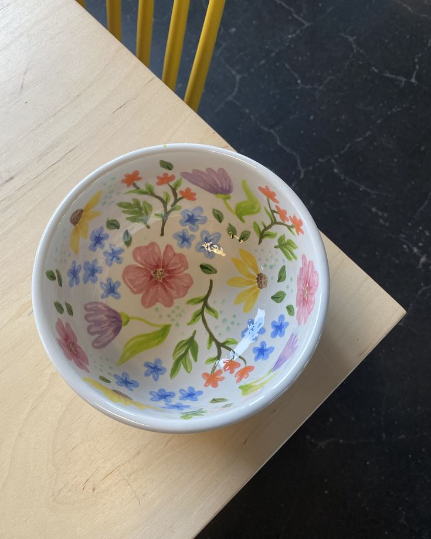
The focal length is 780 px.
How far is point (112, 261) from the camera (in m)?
0.464
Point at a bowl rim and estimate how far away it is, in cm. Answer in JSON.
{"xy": [153, 419], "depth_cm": 38.6}
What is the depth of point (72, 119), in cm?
46.7
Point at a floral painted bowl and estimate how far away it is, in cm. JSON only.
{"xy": [180, 287], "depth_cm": 47.4}
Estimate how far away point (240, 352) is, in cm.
45.1
